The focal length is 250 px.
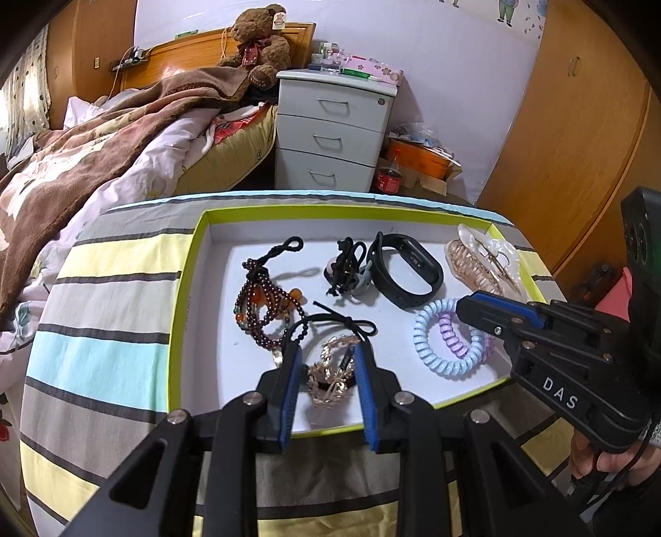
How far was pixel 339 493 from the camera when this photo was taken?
0.099m

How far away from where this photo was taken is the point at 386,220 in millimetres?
207

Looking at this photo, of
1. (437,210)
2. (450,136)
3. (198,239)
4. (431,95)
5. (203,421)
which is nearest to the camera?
(203,421)

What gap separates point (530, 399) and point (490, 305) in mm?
106

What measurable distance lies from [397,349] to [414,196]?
42.84 inches

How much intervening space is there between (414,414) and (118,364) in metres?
0.170

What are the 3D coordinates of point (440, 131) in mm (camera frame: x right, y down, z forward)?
(572, -770, 1017)

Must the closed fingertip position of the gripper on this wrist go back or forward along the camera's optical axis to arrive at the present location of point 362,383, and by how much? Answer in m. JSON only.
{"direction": "back", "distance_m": 0.039}

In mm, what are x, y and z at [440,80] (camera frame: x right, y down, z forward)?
(538, -963, 821)

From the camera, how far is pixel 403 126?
3.343 feet

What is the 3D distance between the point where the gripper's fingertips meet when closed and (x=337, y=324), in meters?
0.032

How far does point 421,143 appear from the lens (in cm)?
99.0

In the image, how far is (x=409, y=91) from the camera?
909mm

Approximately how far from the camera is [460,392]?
5.55 inches

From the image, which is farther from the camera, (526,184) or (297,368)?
(526,184)

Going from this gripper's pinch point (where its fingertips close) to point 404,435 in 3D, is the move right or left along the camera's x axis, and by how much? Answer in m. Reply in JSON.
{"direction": "right", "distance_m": 0.024}

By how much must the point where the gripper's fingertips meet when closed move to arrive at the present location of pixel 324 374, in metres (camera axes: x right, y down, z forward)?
(-0.001, 0.014, 0.001)

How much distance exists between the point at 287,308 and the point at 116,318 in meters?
0.130

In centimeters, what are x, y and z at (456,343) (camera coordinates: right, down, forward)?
(9.0, 4.2, 15.7)

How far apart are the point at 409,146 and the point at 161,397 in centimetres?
115.2

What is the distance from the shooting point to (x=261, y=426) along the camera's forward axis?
0.069 m

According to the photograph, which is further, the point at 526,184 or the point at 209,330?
the point at 526,184

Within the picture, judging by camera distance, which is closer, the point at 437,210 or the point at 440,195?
the point at 437,210

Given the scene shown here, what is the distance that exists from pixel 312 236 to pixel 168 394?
0.514 ft

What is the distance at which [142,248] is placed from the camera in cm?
17.9

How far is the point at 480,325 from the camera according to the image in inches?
5.30

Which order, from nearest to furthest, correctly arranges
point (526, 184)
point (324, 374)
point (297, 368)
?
point (297, 368)
point (324, 374)
point (526, 184)
